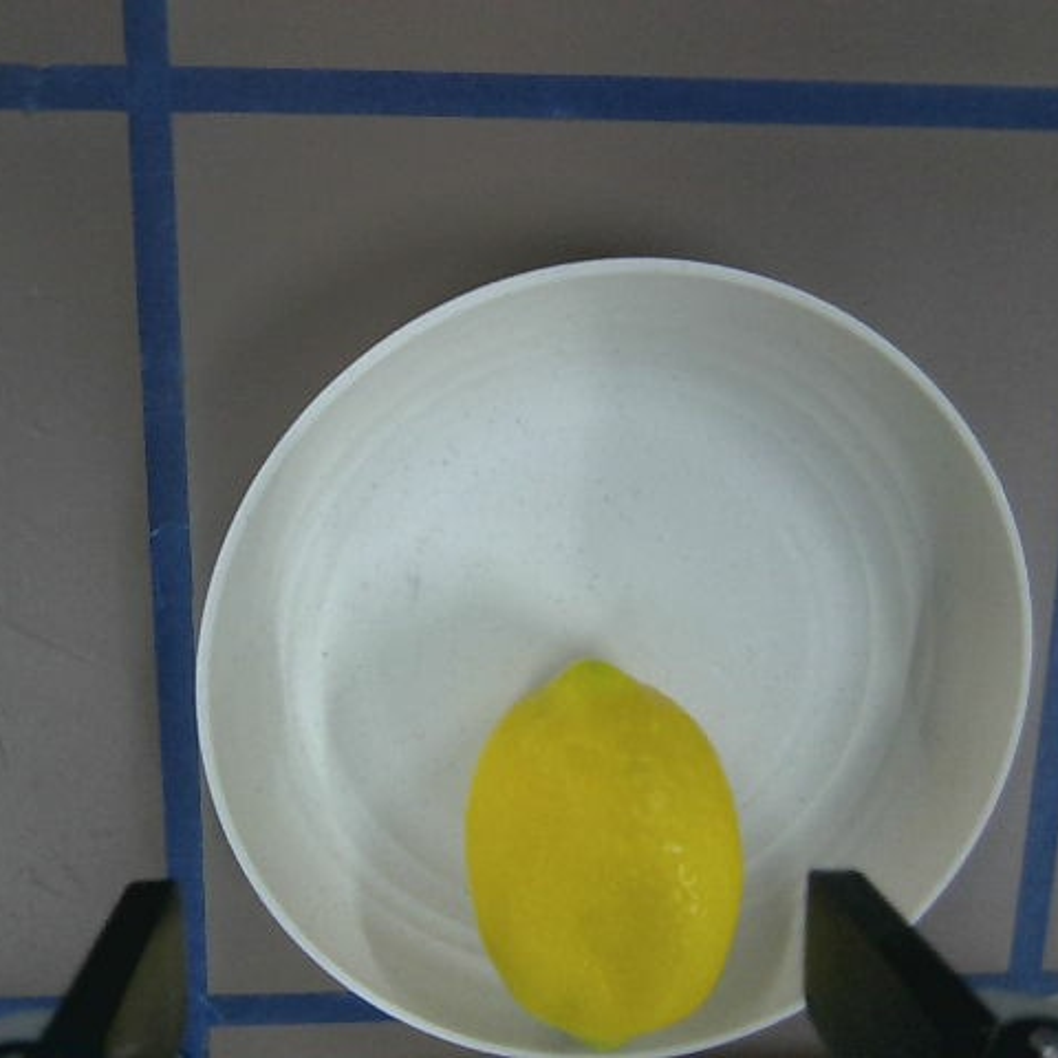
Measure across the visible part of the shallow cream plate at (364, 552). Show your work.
Physical size: about 19.7 cm
Opposite edges: (199, 657), (1028, 657)
Size in pixels = 1028 - 199 = 829 px
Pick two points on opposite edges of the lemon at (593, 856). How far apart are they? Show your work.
Physical size: about 6.3 cm
Opposite edges: (468, 888), (737, 820)
Size in pixels = sqrt((737 - 468)^2 + (888 - 820)^2) = 277 px
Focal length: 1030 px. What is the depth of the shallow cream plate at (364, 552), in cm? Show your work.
Depth = focal length * physical size / size in pixels = 1030 * 19.7 / 829 = 24.5 cm
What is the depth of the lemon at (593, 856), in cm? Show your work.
Depth = focal length * physical size / size in pixels = 1030 * 6.3 / 277 = 23.4 cm
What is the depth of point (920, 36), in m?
0.24
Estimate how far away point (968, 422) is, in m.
0.26
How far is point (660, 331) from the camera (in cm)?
24.0
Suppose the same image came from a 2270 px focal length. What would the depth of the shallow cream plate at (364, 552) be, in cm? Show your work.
Depth = focal length * physical size / size in pixels = 2270 * 19.7 / 829 = 53.9 cm
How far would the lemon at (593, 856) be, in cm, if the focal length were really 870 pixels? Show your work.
Depth = focal length * physical size / size in pixels = 870 * 6.3 / 277 = 19.8 cm
